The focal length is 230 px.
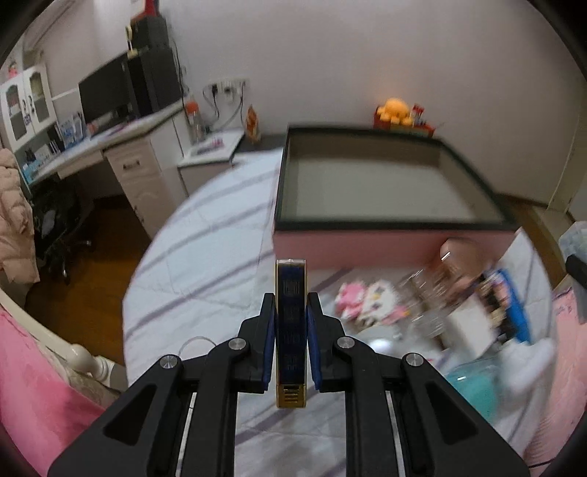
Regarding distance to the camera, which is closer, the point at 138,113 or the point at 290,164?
the point at 290,164

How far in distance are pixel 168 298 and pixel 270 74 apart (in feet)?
4.250

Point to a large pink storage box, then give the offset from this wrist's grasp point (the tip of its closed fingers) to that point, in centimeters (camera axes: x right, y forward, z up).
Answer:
(389, 184), offset (14.7, 16.8, 11.8)

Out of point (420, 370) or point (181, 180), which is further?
point (181, 180)

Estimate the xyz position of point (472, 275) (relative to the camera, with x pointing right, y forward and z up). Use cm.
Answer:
(15.2, 14.0, -2.8)

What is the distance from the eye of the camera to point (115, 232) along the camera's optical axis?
139.9 centimetres

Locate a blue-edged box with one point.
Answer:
(510,305)

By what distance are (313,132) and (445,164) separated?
241 millimetres

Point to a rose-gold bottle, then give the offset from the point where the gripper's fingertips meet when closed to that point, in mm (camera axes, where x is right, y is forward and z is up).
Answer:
(459, 253), offset (146, 23, 24)

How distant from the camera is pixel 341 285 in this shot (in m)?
0.180

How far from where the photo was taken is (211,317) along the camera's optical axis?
177 millimetres

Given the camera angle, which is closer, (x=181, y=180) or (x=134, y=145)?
(x=134, y=145)

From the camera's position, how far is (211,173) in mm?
1079

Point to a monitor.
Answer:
(106,92)

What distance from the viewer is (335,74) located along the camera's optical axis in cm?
100.3

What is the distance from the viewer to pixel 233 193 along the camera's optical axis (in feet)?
0.993

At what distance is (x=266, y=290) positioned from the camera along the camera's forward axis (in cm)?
19.5

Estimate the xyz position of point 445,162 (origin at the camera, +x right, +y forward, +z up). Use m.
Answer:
(0.277, 0.311, 0.140)

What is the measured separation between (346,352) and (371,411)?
0.026m

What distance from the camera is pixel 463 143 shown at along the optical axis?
1186 mm

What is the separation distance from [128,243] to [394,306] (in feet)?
5.445
